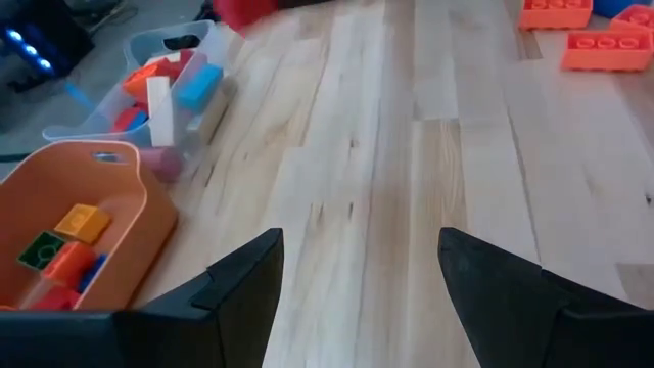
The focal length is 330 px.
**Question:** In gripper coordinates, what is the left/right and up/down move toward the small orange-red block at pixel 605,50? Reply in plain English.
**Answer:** The sideways and vertical offset from the gripper's axis to the small orange-red block at pixel 605,50 is 238 millimetres to the right and 70 millimetres up.

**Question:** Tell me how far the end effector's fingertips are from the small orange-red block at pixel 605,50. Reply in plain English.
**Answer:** Measured from the fingertips, the small orange-red block at pixel 605,50 is 335 millimetres away.

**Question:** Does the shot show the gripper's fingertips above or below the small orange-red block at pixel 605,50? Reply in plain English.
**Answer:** In the shot, the gripper's fingertips are below the small orange-red block at pixel 605,50.

